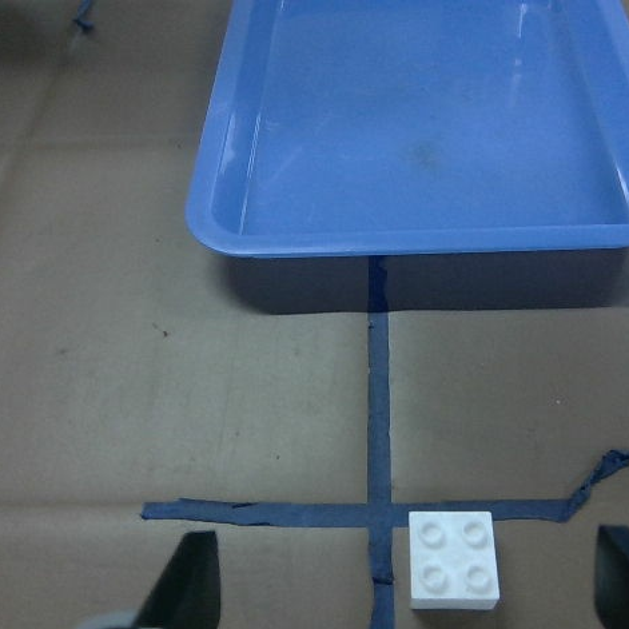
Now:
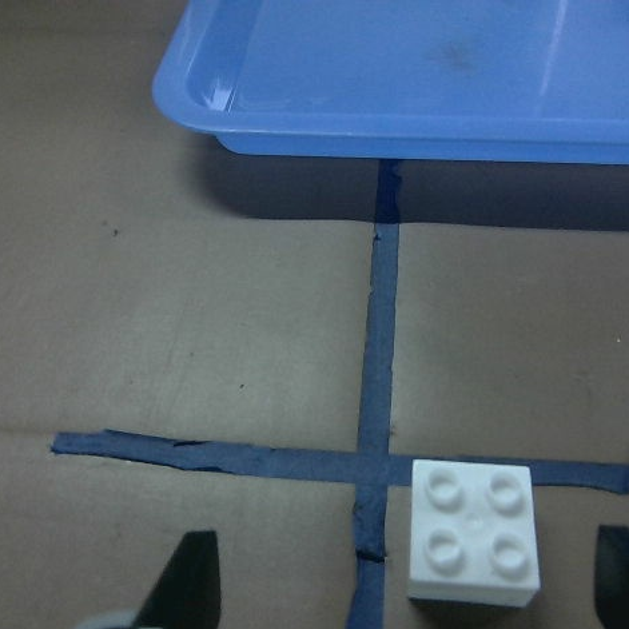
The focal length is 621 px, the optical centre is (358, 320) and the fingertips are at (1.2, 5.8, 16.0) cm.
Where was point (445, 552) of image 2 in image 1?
[434, 577]
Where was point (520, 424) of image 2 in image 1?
[486, 473]
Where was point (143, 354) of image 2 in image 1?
[200, 436]
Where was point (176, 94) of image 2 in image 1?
[205, 221]
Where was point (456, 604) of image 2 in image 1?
[445, 610]
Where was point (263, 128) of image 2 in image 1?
[277, 249]
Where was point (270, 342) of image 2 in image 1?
[296, 419]
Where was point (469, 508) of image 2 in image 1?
[450, 545]
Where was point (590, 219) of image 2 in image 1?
[536, 299]
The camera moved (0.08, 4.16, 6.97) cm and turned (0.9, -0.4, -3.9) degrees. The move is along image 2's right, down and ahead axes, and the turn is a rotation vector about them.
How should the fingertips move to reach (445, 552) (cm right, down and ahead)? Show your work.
Match in image 1: (434, 577)
Lens distortion: small
Without the rotation = (434, 577) rotated by (-0.9, 0.4, 3.9) degrees = (421, 593)
Disparity in y = 593 − 552 = 41 px
Pixels from centre = 593 − 320 = 273 px
Depth = (focal length × move down − pixels from centre × move ahead) ÷ disparity = (621 × 4.16 − 273 × 6.97) ÷ 41 = (2583.36 − 1902.81) ÷ 41 = 680.55 ÷ 41 = 16.6 cm
Right of the camera = (x − centre x) × depth ÷ focal length = (445 − 358) × 16.6 ÷ 621 = 2.3 cm
Down from the camera = (y − centre y) × depth ÷ focal length = (552 − 320) × 16.6 ÷ 621 = 6.2 cm
From the fingertips = (right, down, depth) − fingertips = (2.3, 6.2, 16.6) − (1.2, 5.8, 16.0) = (1.1, 0.4, 0.6) cm
Between the fingers? maybe
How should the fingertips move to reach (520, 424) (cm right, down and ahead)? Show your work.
Match in image 1: (486, 473)
Lens distortion: small
Without the rotation = (486, 473) rotated by (-0.9, 0.4, 3.9) degrees = (480, 492)
Disparity in y = 492 − 424 = 68 px
Pixels from centre = 492 − 320 = 172 px
Depth = (focal length × move down − pixels from centre × move ahead) ÷ disparity = (621 × 4.16 − 172 × 6.97) ÷ 68 = (2583.36 − 1198.84) ÷ 68 = 1384.52 ÷ 68 = 20.4 cm
Right of the camera = (x − centre x) × depth ÷ focal length = (520 − 358) × 20.4 ÷ 621 = 5.3 cm
Down from the camera = (y − centre y) × depth ÷ focal length = (424 − 320) × 20.4 ÷ 621 = 3.4 cm
From the fingertips = (right, down, depth) − fingertips = (5.3, 3.4, 20.4) − (1.2, 5.8, 16.0) = (4.1, -2.4, 4.4) cm
Between the fingers? no
